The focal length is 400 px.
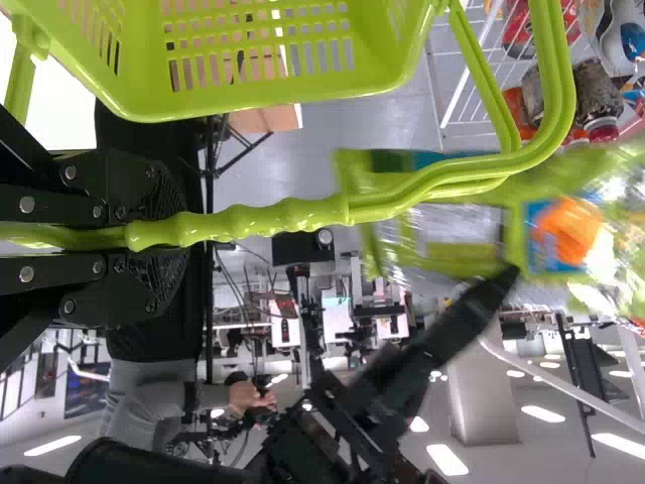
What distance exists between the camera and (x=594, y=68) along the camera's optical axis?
23.11 inches

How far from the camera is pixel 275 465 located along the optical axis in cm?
37.8

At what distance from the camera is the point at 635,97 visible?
46.7 cm

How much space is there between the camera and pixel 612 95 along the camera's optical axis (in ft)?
1.879

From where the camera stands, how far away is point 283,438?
1.230ft

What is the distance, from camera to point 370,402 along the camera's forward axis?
305 millimetres

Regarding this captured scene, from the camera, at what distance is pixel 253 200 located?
2.920 metres

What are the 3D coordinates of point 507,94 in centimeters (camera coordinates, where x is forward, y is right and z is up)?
(65.7, 31.1, 24.1)

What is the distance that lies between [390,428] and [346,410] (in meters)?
0.039

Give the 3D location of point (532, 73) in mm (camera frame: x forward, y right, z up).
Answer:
(619, 332, 260)

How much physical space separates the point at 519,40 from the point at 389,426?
595 mm

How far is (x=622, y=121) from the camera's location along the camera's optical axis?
60.1cm

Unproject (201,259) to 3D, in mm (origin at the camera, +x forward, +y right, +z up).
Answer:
(1375, -419, -75)

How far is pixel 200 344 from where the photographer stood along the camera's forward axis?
4.562 feet
